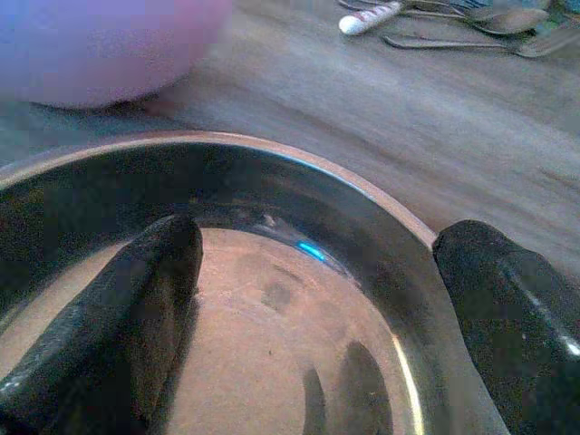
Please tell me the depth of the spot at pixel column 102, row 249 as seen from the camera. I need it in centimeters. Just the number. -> 11.6
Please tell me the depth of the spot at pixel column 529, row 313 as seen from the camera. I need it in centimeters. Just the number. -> 6.1
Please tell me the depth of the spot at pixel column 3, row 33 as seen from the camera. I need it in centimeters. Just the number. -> 9.0
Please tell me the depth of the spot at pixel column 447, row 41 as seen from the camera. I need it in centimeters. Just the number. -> 28.2
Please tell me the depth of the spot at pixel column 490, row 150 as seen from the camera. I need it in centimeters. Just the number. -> 19.6
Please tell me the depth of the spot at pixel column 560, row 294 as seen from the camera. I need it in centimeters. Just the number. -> 6.2
